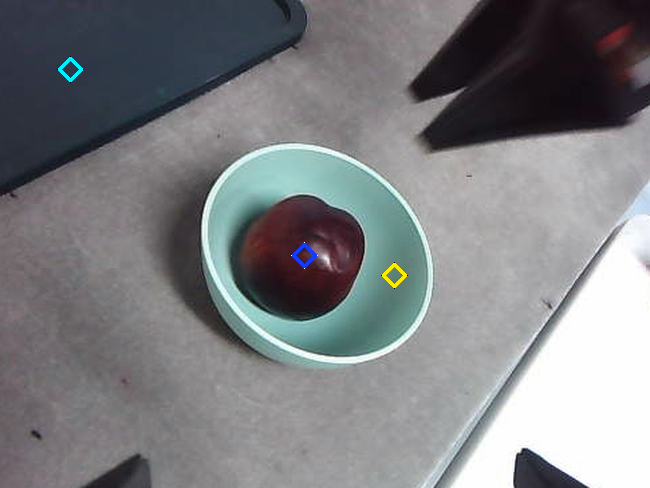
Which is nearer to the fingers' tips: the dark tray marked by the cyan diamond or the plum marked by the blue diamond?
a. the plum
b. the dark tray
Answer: a. the plum
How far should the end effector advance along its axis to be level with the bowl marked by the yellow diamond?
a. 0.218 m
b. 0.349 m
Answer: a. 0.218 m
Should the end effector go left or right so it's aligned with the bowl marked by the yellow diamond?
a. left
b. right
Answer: b. right
